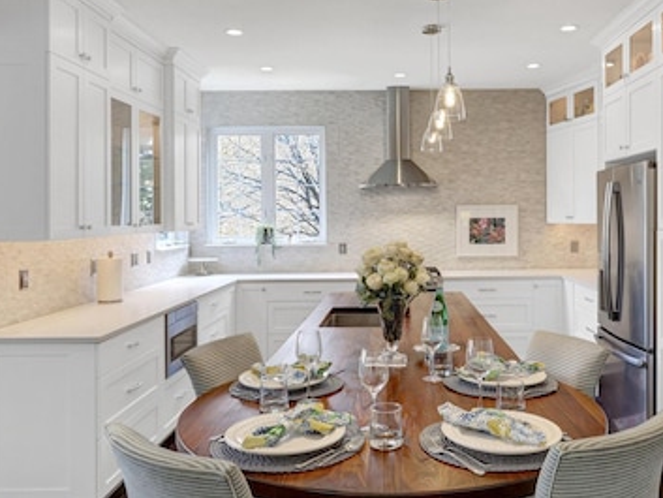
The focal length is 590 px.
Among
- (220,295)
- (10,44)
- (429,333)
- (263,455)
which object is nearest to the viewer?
(263,455)

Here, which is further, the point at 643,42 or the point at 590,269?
the point at 590,269

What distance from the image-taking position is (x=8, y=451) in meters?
3.00

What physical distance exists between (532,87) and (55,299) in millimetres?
4382

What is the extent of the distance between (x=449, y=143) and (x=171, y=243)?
2.78m

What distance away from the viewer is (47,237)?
3.03 meters

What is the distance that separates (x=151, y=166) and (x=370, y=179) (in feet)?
6.82

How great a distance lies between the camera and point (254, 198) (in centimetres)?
595

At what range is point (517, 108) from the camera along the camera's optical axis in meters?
5.57

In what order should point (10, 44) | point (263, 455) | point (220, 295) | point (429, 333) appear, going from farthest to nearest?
point (220, 295) → point (10, 44) → point (429, 333) → point (263, 455)

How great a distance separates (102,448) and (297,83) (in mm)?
3568

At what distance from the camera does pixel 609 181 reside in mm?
3612

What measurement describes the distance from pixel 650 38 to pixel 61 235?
342cm

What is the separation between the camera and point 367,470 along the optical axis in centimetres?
144

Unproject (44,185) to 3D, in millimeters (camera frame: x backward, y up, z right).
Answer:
(-3001, 313, -1366)

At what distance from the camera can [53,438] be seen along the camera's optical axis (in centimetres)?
297

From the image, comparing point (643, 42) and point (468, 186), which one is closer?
point (643, 42)

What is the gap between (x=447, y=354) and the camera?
7.31ft

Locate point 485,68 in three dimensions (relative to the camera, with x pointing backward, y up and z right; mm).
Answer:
(-4762, 1506, 1292)

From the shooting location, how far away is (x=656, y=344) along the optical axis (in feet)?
10.3

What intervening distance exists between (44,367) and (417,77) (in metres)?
3.69

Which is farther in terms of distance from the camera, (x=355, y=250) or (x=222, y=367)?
(x=355, y=250)

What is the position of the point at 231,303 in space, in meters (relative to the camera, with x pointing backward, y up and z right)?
(-5.31, -0.47, -0.85)
